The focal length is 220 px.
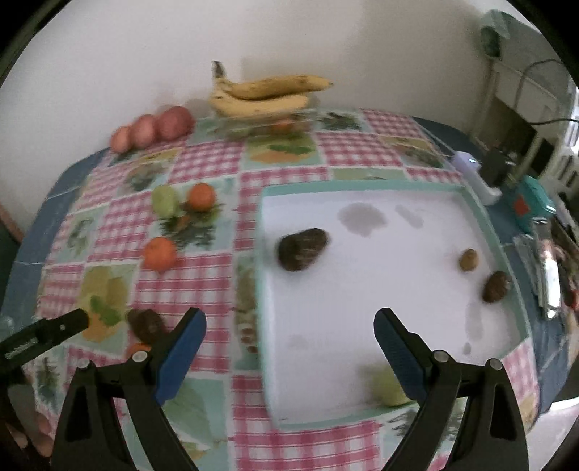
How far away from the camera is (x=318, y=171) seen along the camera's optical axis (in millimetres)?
291

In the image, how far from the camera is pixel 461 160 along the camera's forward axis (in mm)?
301

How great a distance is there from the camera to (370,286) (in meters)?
0.206

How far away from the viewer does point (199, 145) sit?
36.2 centimetres

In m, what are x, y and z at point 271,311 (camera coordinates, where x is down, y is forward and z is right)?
(0.057, 0.197, -0.015)

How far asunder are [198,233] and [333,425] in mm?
240

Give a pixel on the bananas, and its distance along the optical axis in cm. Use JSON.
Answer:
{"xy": [264, 94], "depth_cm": 32.2}

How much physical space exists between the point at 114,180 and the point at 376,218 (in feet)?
1.537

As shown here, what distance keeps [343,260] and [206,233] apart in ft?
0.520

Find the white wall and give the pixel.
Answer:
(109, 65)

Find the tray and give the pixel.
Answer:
(481, 232)

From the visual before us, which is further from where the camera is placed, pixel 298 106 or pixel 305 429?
pixel 298 106

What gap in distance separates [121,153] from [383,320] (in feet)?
1.955

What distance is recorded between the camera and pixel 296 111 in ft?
1.006

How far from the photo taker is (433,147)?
35.4 cm

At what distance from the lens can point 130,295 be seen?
0.685 feet

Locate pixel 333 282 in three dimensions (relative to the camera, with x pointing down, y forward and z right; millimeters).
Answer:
(33, 210, 43)

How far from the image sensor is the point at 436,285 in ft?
0.658

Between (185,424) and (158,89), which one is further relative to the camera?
(158,89)

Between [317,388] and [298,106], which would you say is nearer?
[317,388]
